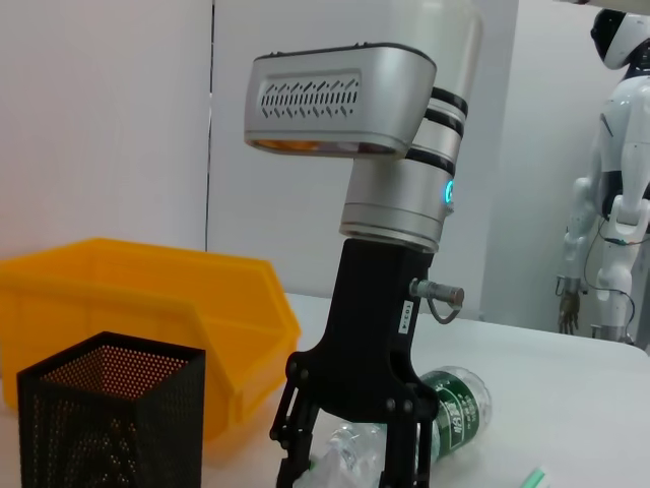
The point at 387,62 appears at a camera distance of 0.266 m.
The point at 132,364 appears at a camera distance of 0.380 m.
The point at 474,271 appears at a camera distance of 0.826 m.
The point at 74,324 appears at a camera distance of 0.461 m.
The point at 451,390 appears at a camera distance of 0.458 m.
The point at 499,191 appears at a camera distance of 2.434 m.
